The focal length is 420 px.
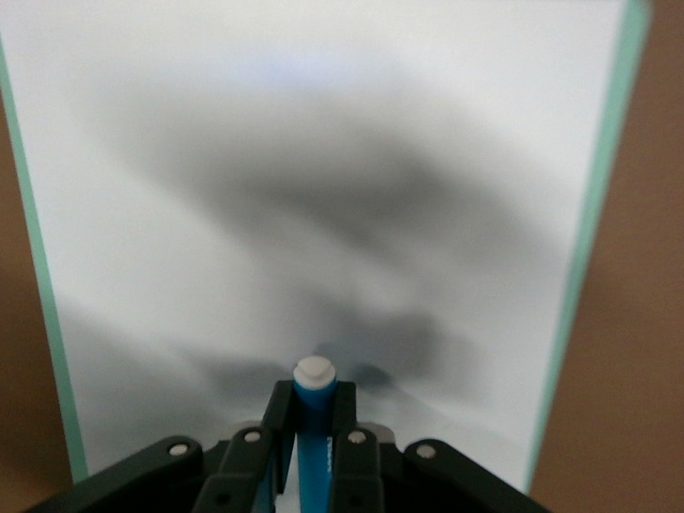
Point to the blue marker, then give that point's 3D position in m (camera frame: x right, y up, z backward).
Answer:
(314, 417), at (-0.011, -0.058, -0.151)

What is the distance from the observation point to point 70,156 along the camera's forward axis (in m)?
0.159

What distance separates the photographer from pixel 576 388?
0.176 metres

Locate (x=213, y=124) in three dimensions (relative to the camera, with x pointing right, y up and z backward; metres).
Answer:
(-0.049, 0.050, -0.153)

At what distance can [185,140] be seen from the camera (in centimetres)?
15.5

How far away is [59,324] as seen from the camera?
0.182 meters

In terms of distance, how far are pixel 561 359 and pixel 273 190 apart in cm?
13.8

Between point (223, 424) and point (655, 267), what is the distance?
0.195m

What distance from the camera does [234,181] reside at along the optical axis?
15.8 cm

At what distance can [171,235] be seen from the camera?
16.6cm

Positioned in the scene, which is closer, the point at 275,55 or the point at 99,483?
the point at 99,483

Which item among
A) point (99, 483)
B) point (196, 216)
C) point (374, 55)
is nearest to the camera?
point (99, 483)

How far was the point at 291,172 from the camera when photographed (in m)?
0.156

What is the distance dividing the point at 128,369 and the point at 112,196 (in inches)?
3.10

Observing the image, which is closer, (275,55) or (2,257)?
(275,55)

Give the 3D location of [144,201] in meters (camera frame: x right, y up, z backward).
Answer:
(-0.079, 0.022, -0.163)

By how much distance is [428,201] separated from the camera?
156 millimetres

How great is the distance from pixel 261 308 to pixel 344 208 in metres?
0.055
